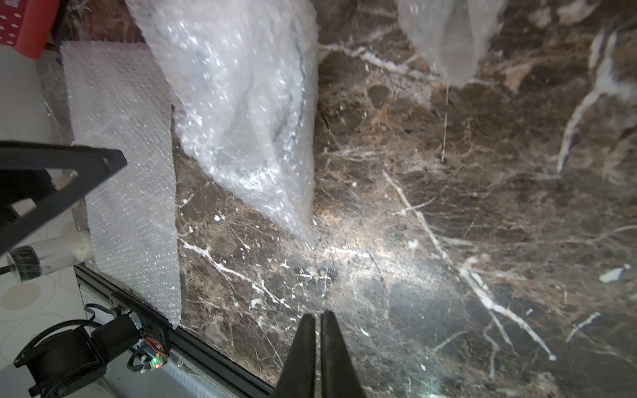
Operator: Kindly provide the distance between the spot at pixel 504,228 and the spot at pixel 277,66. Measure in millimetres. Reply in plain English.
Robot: distance from the spot at pixel 504,228 to the spot at pixel 277,66 is roughly 185 mm
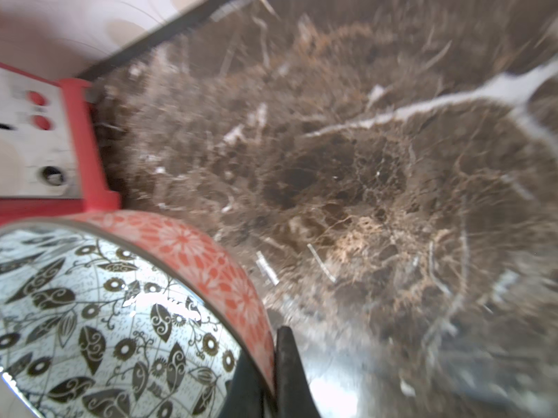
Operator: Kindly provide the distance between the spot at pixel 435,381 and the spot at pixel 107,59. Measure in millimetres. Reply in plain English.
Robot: distance from the spot at pixel 435,381 to the spot at pixel 107,59 is roughly 445 mm
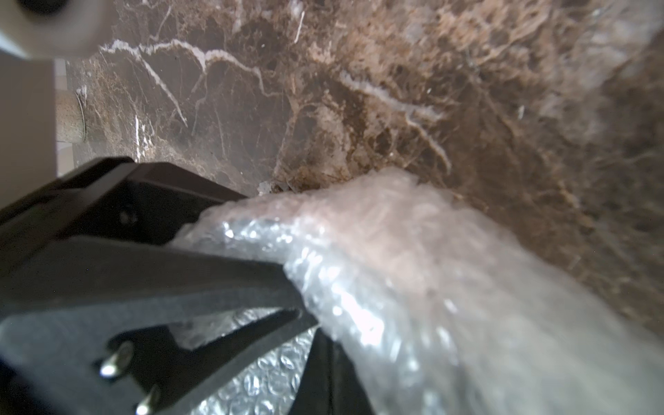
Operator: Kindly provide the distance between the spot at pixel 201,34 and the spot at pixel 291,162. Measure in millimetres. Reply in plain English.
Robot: distance from the spot at pixel 201,34 to the spot at pixel 291,162 is roughly 105 mm
